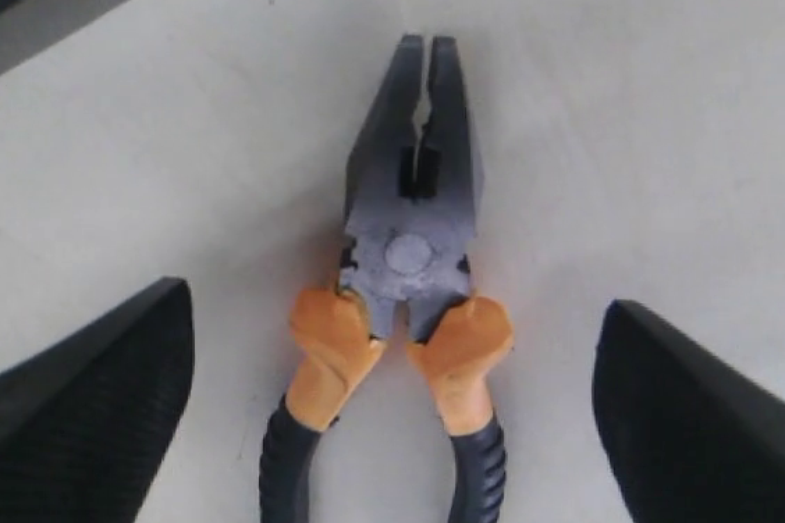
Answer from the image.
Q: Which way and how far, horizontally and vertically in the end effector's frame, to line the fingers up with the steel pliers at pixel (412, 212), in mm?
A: Right 4 millimetres, up 21 millimetres.
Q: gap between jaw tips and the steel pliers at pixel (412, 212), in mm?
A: Around 27 millimetres.
